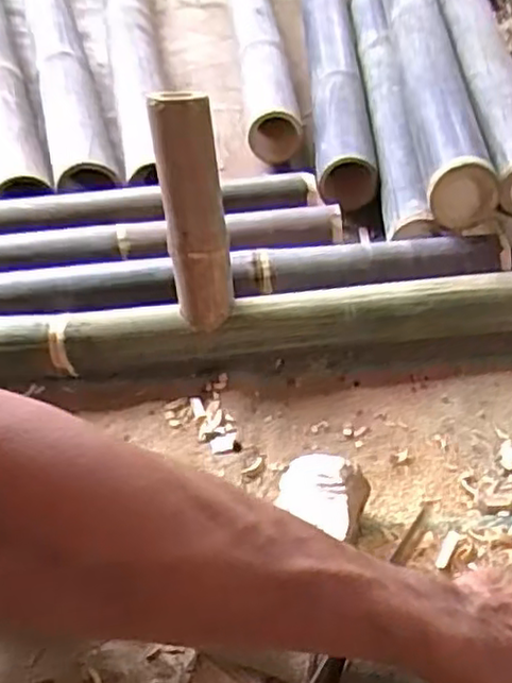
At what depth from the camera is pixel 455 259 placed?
755 mm

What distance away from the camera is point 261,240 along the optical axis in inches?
31.54

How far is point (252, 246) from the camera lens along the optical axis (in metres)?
0.787

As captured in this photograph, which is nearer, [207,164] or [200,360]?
[207,164]

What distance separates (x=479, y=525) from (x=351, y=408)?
0.172m

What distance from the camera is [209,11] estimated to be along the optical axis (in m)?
1.345

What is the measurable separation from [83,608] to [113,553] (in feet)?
0.087

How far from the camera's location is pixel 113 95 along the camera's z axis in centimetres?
112.6

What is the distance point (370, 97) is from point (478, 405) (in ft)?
1.621

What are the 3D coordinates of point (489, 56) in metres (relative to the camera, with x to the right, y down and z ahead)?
(0.285, -0.340, 0.908)

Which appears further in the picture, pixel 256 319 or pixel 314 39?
pixel 314 39

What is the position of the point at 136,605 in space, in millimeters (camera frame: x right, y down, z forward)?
(-46, 102, 276)

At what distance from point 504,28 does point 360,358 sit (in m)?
0.701

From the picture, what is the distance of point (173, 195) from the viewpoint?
66.3cm

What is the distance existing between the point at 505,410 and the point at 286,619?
441mm

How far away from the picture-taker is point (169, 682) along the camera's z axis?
1.705 feet

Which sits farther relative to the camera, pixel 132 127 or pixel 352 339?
pixel 132 127

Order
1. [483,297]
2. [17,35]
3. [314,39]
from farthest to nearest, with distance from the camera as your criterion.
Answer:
[17,35] → [314,39] → [483,297]

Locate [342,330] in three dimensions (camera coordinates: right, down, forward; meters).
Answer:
(0.087, -0.009, 0.725)

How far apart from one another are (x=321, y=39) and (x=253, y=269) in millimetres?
482

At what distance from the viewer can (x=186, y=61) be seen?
3.967 feet

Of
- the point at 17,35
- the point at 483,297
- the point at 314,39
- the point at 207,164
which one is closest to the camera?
the point at 207,164

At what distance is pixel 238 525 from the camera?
11.66 inches
